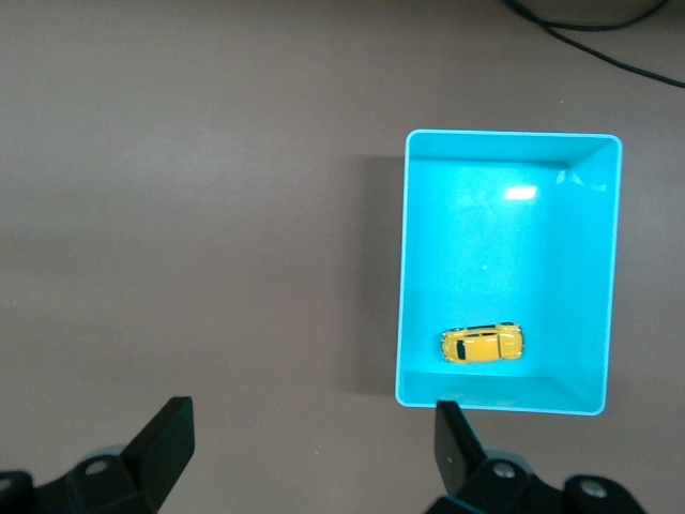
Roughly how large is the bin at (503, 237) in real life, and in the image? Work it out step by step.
Actual size: about 31.6 cm
Opposite edges: (501, 410), (514, 132)
Size in pixels = sqrt((514 - 501)^2 + (410 - 132)^2) = 278 px
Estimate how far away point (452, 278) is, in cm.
57.1
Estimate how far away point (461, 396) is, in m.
0.487
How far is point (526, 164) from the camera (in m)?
0.560
